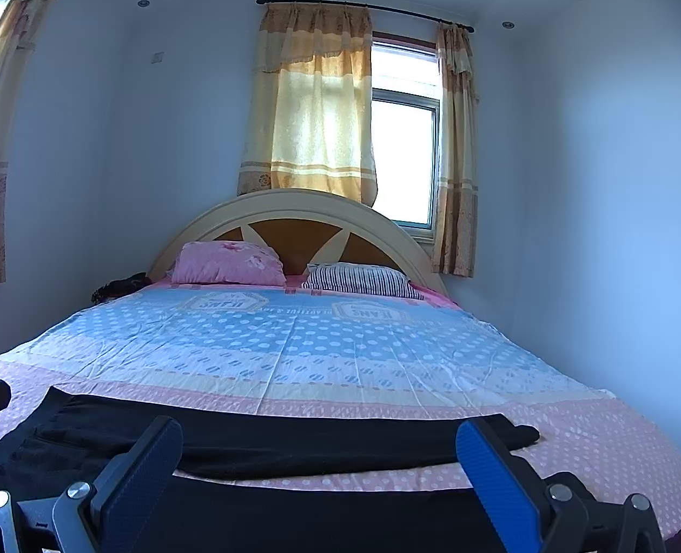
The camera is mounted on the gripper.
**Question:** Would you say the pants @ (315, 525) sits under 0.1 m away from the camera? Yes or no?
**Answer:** no

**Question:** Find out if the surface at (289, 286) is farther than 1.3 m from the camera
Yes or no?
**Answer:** yes

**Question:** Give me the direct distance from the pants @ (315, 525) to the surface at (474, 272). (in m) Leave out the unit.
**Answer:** 2.10

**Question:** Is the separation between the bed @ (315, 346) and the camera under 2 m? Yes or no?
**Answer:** yes

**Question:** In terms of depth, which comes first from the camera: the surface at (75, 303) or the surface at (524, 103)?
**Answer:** surface at (75, 303)

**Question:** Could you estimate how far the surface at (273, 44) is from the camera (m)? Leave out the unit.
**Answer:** 1.84

